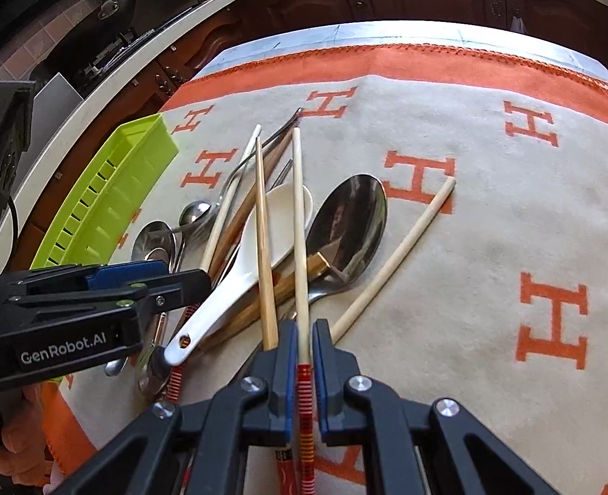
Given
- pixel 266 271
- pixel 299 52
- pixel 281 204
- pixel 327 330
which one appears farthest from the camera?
pixel 299 52

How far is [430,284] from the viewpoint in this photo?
0.422ft

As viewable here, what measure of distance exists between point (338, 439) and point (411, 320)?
0.241 feet

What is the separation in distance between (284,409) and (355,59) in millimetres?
314

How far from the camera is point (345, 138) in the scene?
0.196 metres

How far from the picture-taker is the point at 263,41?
395 mm

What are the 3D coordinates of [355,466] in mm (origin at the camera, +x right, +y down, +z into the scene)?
(23, 97, 98)

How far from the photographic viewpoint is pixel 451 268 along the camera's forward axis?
12.9cm

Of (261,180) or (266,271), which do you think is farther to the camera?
(261,180)

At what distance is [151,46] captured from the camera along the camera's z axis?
1.358 ft

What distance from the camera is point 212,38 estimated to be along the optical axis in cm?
56.8

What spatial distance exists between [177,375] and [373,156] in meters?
0.180

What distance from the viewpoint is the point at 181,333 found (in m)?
0.128

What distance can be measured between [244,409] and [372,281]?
88 millimetres

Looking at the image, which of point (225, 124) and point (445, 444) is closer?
point (445, 444)

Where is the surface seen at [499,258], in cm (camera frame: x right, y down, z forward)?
(10.0, 0.5, 12.1)

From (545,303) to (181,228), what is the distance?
0.235 m

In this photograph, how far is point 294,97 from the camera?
9.75 inches

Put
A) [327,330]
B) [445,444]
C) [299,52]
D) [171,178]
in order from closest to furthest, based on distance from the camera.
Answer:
[445,444] < [327,330] < [171,178] < [299,52]

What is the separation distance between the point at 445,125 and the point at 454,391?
170 millimetres

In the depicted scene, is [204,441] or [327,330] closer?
[204,441]

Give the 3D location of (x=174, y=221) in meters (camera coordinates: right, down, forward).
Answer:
(-0.106, -0.022, 0.217)

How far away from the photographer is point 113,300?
97mm
